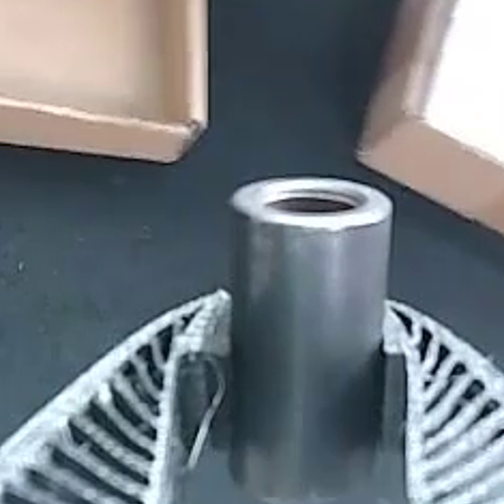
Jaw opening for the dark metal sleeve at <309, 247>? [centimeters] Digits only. 1.9
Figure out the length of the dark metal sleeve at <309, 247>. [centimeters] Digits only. 4.2
